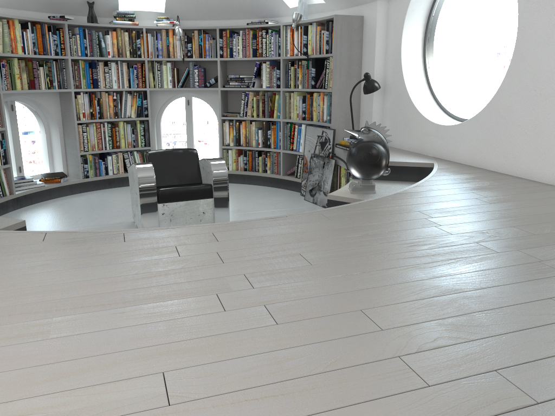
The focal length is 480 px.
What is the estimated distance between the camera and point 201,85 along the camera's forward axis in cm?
636

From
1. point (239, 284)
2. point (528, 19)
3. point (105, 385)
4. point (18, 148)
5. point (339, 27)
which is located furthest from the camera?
point (18, 148)

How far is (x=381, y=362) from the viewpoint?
1219 millimetres

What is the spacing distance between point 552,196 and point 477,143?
1.05m

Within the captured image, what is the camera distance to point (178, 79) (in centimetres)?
647

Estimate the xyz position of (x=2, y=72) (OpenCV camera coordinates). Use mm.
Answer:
(-2889, -1272, 5057)

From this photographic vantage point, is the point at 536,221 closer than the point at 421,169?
Yes

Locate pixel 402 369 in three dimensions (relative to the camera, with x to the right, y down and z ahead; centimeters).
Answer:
(31, 44, 119)

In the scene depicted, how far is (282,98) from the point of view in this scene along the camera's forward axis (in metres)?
5.99

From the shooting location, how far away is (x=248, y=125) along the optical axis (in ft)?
20.9

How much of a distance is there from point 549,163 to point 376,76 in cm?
223

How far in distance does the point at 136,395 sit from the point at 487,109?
3487 millimetres

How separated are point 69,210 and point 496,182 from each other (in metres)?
4.27

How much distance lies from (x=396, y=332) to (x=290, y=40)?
4.95m

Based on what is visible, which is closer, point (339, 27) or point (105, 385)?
point (105, 385)

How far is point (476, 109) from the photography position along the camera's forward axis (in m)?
21.6

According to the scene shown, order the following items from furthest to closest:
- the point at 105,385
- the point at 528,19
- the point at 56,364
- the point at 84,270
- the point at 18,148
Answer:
the point at 18,148 → the point at 528,19 → the point at 84,270 → the point at 56,364 → the point at 105,385

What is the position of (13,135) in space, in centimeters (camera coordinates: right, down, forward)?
(-505, -112, 921)

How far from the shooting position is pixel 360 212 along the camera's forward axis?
2.60 meters

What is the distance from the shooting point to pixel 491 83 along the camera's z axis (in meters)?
21.3

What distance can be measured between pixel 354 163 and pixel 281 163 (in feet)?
8.48

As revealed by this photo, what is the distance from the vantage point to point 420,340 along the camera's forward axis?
132 centimetres
